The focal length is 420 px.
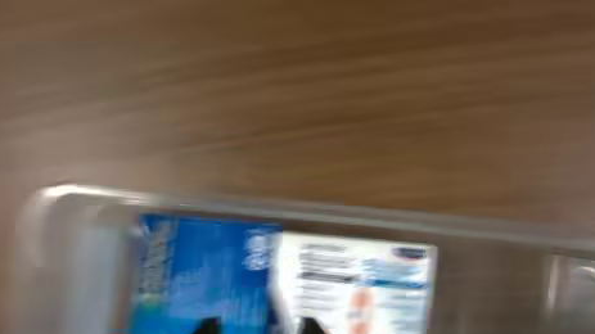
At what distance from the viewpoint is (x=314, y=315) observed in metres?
0.203

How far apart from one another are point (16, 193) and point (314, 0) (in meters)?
0.236

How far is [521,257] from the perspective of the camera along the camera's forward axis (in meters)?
0.247

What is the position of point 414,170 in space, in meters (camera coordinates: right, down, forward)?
(0.069, 0.002, 0.257)

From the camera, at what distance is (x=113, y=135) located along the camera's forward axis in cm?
26.8

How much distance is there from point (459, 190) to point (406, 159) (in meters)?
0.035

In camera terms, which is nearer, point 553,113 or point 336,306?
point 336,306

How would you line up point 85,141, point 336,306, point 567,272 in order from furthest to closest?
point 85,141, point 567,272, point 336,306

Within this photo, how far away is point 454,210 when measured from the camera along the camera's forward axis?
9.94 inches

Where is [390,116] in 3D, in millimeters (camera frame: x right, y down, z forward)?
(56, -31, 262)

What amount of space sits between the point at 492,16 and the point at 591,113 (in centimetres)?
8.1

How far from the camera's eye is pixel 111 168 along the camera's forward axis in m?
0.265

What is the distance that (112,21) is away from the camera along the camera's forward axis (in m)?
0.280

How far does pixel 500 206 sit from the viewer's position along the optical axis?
25.2cm

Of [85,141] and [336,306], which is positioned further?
[85,141]

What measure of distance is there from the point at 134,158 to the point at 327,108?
0.420ft

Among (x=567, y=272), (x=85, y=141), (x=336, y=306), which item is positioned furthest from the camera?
(x=85, y=141)

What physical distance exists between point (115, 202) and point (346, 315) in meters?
0.162

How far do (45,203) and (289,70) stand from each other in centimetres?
18.4

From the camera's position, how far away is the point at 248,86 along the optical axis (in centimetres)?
26.9

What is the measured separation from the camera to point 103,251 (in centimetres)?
25.7

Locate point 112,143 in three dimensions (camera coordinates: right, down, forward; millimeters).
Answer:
(-123, -16, 268)
